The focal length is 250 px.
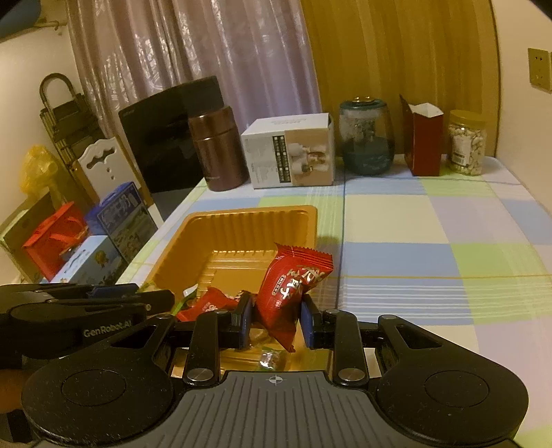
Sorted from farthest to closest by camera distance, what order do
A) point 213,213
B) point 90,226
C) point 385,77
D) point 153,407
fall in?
point 90,226
point 385,77
point 213,213
point 153,407

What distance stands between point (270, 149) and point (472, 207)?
0.42m

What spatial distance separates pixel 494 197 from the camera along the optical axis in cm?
38.1

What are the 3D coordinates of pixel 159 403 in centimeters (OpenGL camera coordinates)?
(-2.5, -3.6, -4.4)

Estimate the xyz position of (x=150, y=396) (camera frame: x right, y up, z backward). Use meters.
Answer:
(-0.028, -0.036, -0.046)

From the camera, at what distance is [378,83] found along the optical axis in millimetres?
496

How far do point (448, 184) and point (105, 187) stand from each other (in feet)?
4.82

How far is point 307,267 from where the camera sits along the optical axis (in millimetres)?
132

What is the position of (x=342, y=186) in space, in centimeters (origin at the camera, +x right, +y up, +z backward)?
(14.2, 10.9, -52.3)

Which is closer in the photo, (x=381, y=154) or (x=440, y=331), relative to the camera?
(x=440, y=331)

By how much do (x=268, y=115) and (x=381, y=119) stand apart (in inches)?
43.93

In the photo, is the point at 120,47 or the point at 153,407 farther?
the point at 120,47

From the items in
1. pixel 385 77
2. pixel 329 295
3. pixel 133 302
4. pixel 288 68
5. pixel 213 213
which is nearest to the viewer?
pixel 133 302

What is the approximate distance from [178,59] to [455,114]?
1510 millimetres

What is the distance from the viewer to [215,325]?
0.08m

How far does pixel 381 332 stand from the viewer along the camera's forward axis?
82 millimetres

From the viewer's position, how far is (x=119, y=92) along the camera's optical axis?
1.44 meters

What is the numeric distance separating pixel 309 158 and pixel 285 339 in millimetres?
441

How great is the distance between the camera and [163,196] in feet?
3.18

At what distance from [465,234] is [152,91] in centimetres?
184.4

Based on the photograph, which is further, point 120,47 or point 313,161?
point 120,47

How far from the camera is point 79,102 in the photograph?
4.912ft

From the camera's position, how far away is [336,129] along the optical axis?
1.822 feet
